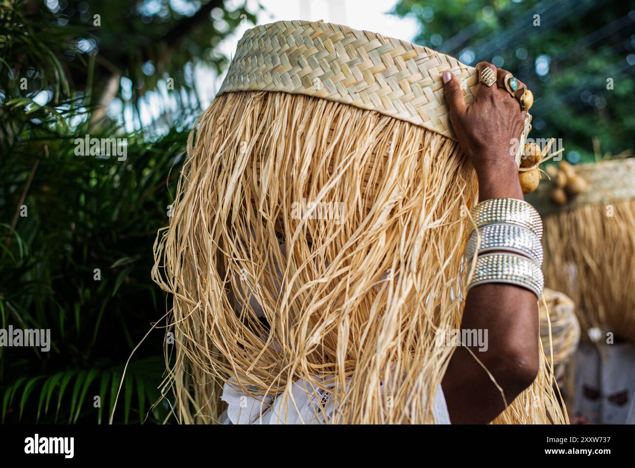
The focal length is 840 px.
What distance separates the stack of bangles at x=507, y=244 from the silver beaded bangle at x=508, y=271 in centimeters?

approximately 2.9cm

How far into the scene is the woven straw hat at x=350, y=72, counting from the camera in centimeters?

approximately 90.6cm

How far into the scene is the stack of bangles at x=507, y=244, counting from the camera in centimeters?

approximately 85.0cm

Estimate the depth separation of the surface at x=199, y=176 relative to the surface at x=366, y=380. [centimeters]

approximately 13.5cm

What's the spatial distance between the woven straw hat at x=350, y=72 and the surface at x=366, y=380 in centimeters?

approximately 32.5cm

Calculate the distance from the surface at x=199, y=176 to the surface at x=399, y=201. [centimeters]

approximately 24.1cm

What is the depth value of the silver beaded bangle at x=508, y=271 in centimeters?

approximately 84.1cm

